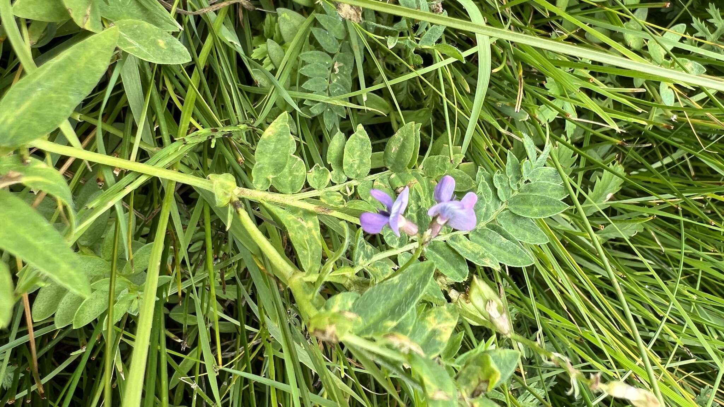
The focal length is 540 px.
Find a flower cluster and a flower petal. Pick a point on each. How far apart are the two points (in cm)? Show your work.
Flower cluster: pixel (436, 211), depth ≈ 14.4 cm
Flower petal: pixel (398, 210), depth ≈ 14.0 cm
Offset across the image ≈ 1.0 cm
Depth offset = 14.4 - 14.0 = 0.4 cm
Straight-line distance = √(offset across the image² + depth offset²) = √(1.0² + 0.4²) = 1.1 cm
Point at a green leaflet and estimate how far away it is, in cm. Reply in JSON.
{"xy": [391, 299], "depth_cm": 12.6}
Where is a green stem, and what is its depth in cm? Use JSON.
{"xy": [123, 164], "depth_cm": 15.2}
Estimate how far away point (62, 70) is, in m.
0.127
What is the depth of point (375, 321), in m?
0.125
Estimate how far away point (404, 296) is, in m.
0.126
